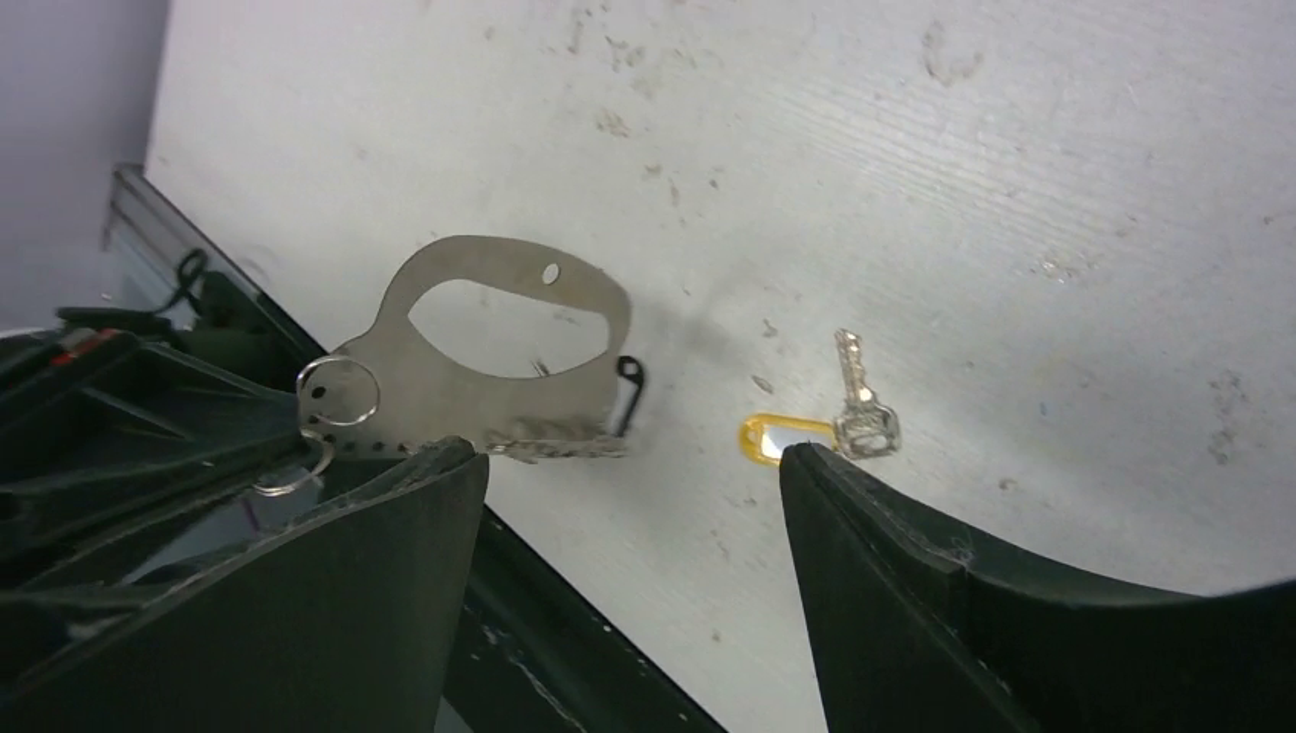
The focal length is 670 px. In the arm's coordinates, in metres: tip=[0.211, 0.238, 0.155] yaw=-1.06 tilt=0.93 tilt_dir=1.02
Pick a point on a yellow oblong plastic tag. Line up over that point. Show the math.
Yellow oblong plastic tag: pixel (767, 431)
Where the gripper would land: (835, 377)
Error right in the picture ≈ -0.029 m
Error up in the picture ≈ -0.025 m
Picture right, in the arm's axes = (cos(yaw), sin(yaw)) = (cos(-1.06), sin(-1.06)) = (0.489, -0.872)
Picture up, in the arm's axes = (-sin(yaw), cos(yaw)) = (0.872, 0.489)
Move = error right * picture right + error up * picture up = -0.029 * (0.489, -0.872) + (-0.025) * (0.872, 0.489) = (-0.036, 0.013) m
Target = tip + move = (0.211, 0.238) + (-0.036, 0.013) = (0.175, 0.251) m
Distance to move = sqrt((-0.036)^2 + 0.013^2) = 0.038 m
Lined up to begin with (within 0.02 m)? 0.038 >= 0.02, so no
